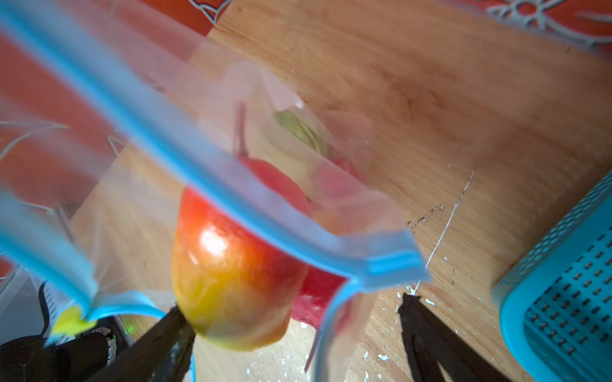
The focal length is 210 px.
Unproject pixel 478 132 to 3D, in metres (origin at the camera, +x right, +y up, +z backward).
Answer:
(0.239, 0.064, -0.284)

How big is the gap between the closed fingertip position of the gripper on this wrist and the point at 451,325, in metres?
0.26

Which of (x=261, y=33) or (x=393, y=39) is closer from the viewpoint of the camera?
(x=393, y=39)

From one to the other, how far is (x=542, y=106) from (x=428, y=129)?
0.426 ft

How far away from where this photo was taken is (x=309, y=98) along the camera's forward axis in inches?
14.29

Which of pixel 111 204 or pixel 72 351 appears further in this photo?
pixel 111 204

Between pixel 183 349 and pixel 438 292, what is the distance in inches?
11.23

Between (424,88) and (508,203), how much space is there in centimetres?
17.8

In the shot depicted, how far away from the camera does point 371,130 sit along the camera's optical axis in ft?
1.06

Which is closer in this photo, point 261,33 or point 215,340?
point 215,340

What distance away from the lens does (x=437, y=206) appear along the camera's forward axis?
0.916ft

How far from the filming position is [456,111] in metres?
0.30

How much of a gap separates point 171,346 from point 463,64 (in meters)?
0.42

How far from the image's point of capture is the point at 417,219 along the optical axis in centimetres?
28.3

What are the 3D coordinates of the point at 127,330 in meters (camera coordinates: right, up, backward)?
(-0.293, -0.234, -0.366)

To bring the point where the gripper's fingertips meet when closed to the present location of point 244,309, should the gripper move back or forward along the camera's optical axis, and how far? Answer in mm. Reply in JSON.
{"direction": "back", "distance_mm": 17}

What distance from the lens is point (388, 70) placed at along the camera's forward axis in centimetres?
33.6

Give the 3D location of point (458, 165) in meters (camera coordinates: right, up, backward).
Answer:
(0.212, 0.023, -0.283)

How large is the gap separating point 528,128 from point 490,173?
0.231 ft

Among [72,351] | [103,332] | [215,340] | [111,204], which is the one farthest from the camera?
[111,204]

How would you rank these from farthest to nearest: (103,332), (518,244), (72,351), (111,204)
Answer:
(111,204) > (103,332) > (72,351) > (518,244)

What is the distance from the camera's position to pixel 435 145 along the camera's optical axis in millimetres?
295

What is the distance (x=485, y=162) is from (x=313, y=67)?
0.948 feet

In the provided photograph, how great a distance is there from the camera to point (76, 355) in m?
0.30

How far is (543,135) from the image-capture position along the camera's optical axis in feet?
0.87

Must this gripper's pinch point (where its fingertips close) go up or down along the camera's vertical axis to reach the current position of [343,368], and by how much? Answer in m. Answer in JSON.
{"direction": "down", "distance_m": 0.167}

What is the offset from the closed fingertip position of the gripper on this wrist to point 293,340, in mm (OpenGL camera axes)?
(-6, -150, -198)
